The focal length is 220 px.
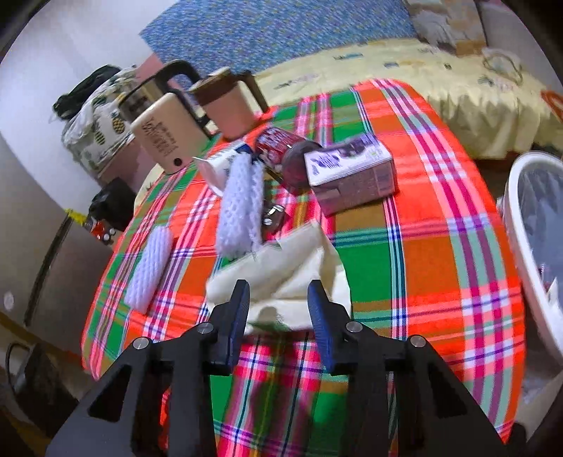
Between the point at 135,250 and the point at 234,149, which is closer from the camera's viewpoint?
the point at 234,149

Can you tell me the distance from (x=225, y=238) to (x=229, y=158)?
10.4cm

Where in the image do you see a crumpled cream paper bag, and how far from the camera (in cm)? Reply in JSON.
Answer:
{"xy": [285, 271], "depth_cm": 12.8}

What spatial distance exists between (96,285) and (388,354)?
90.3 centimetres

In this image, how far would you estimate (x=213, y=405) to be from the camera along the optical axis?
121 millimetres

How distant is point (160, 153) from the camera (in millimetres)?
394

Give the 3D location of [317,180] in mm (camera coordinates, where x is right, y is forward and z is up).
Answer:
(32, 159, 41)

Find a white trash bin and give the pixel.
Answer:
(538, 246)

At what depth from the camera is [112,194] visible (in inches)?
34.76

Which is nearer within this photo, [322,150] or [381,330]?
[381,330]

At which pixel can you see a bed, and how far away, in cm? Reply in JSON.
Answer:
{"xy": [422, 81], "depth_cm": 38.3}

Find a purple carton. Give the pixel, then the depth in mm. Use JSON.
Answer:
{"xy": [352, 176], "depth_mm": 151}

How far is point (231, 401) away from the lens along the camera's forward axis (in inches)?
4.73

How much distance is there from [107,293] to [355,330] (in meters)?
0.389

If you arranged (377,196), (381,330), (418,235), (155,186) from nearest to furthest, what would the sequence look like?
(381,330)
(418,235)
(377,196)
(155,186)

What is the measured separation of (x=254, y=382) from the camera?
125 mm

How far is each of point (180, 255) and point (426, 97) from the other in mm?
595

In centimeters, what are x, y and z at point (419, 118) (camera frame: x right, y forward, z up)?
(18.5, 20.3, 14.8)

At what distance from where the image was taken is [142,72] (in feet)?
2.922

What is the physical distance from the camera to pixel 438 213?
134 mm

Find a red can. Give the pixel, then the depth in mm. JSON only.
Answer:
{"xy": [282, 148], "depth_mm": 193}

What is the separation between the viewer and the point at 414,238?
135 mm
